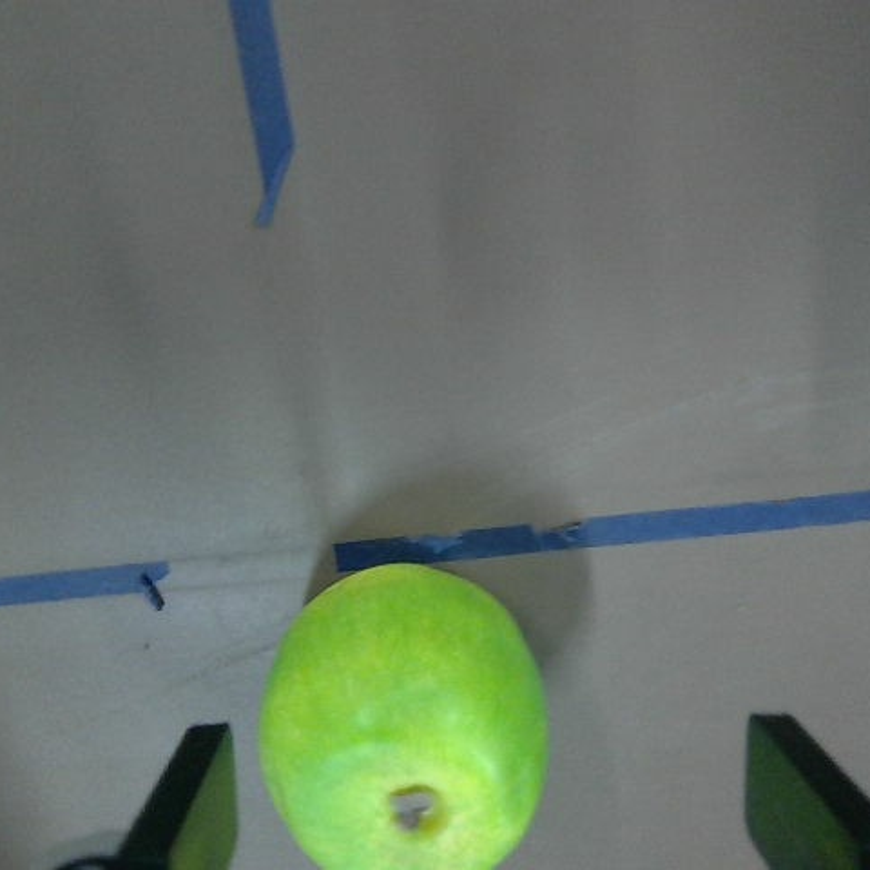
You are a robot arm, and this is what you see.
[request] How far is the green apple from the end effector fingertips? Use centimetres. A rough figure will do. Number only.
[reply] 4
